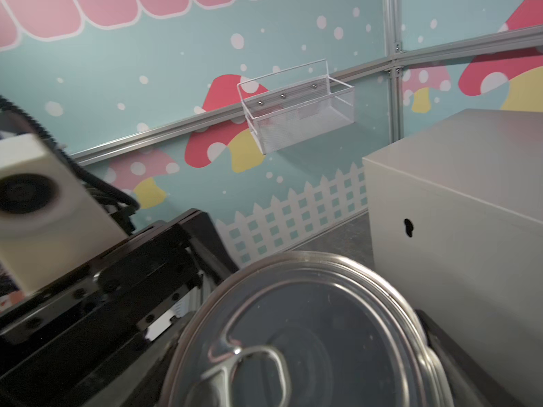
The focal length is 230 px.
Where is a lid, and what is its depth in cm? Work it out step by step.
Position in the image: (305, 334)
Edge pixels: (185, 331), (423, 331)
Apparent size = 423 − 185 = 238 px
Real size ≈ 8.0 cm
Depth = focal length × real size ÷ apparent size = 230 × 8.0 ÷ 238 = 7.7 cm
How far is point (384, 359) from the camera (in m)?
0.072
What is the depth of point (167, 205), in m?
0.630
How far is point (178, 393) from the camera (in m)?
0.068
